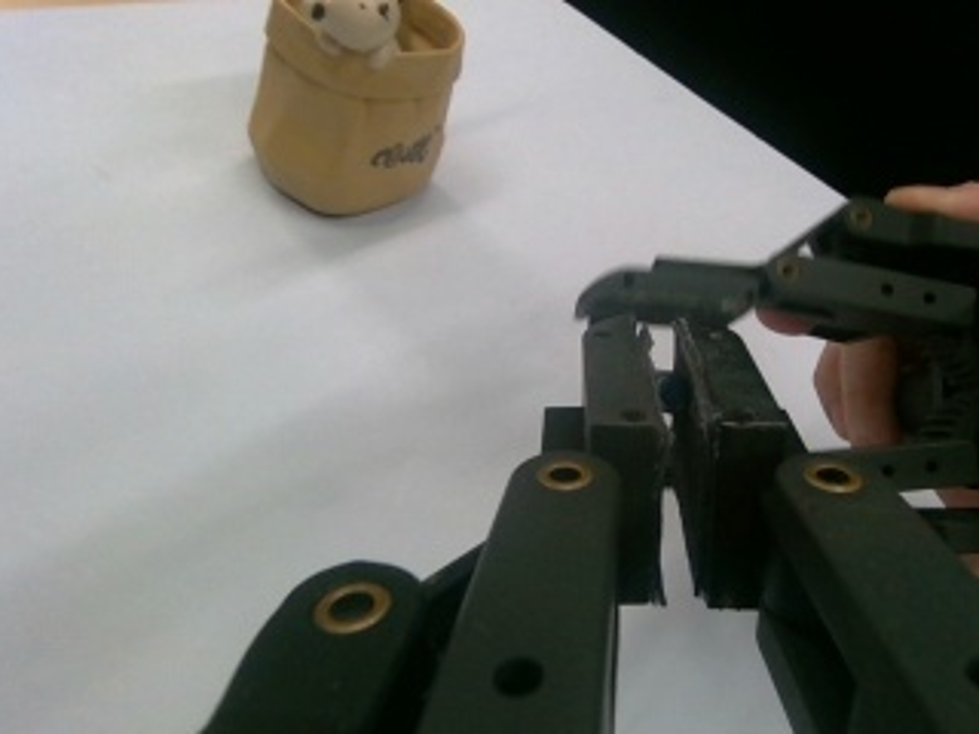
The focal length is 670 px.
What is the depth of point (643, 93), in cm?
49.3
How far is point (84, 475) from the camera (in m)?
0.19
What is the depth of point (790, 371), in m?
0.34
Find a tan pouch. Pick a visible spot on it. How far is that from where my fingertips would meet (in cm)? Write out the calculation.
Where the fingertips would meet: at (650, 404), depth ≈ 11.2 cm
Tan pouch: at (350, 117), depth ≈ 26.1 cm
Ahead = object depth - fingertip depth = 26.1 - 11.2 = 14.9 cm
Right of the fingertips ≈ -10.4 cm
Down from the fingertips ≈ -10.5 cm
Distance = √(ahead² + right² + down²) = √(14.9² + (-10.4)² + (-10.5)²) = 21.0 cm
